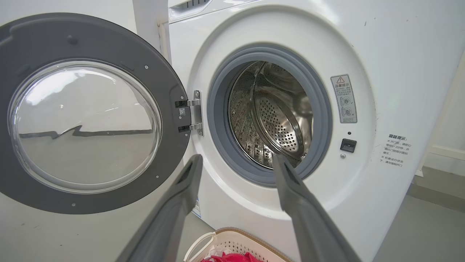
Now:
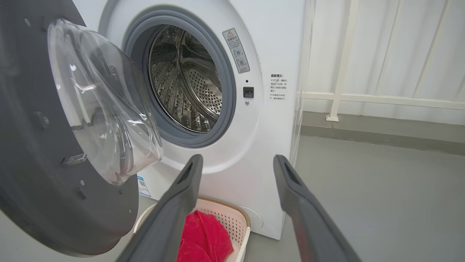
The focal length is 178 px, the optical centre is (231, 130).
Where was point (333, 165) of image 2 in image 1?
[413, 235]
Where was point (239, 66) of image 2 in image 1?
[343, 115]
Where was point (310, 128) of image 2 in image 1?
hidden
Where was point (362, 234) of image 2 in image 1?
out of view
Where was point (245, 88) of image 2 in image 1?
[344, 140]
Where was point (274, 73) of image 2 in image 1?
[395, 134]
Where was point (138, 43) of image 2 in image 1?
[229, 73]
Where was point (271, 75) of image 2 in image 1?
[390, 136]
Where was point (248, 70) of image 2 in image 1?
[355, 121]
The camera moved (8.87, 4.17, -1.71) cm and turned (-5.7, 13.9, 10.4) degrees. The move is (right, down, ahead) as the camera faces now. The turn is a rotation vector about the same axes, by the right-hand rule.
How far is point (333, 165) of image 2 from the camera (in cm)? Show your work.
In image 1: (413, 235)
Lens distortion: too large to triangulate
Depth ~ 81.8 cm
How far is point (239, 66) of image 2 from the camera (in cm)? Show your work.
In image 1: (343, 115)
Lens distortion: small
Without the rotation = (343, 115) rotated by (5.7, -13.9, -10.4) degrees = (286, 85)
Disparity in x = 286 - 239 = 47 px
Pixels from centre = 286 - 231 = 55 px
Depth = (focal length * move right - pixels from centre * move ahead) / disparity = (178 * 8.87 - 55 * (-1.71)) / 47 = (1578.86 - (-94.05)) / 47 = 1672.91 / 47 = 35.6 cm
